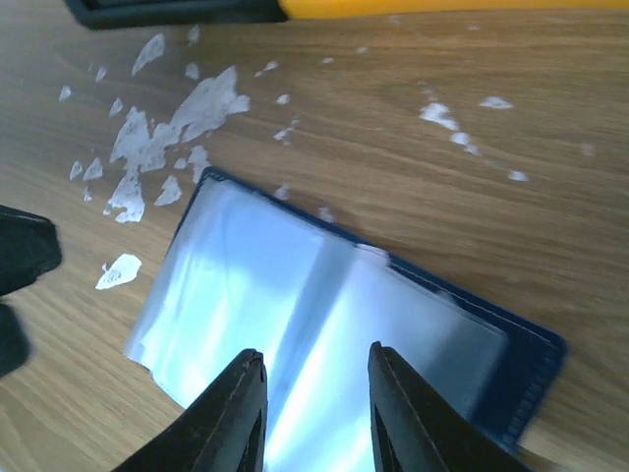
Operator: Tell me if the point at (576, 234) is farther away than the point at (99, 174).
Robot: no
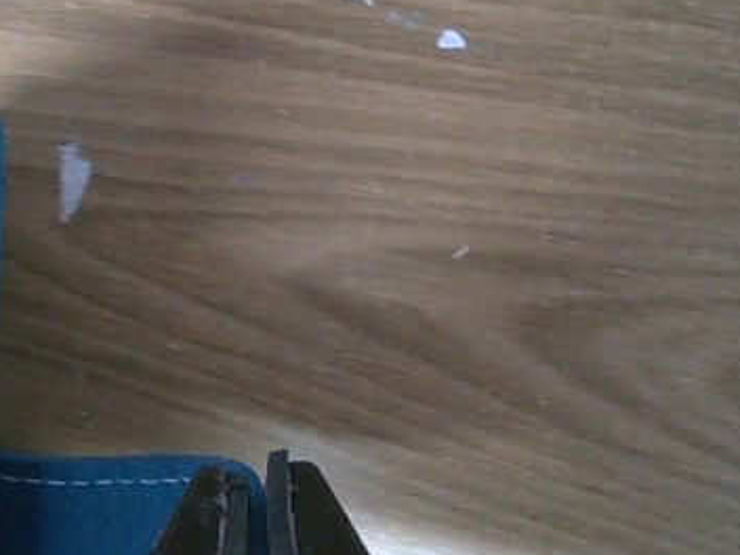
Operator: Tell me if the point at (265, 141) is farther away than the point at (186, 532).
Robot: yes
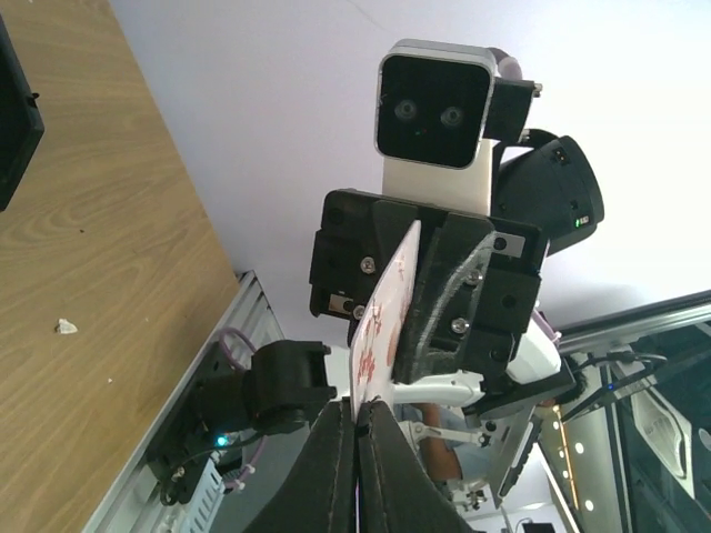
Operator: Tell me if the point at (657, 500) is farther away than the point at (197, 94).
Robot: yes
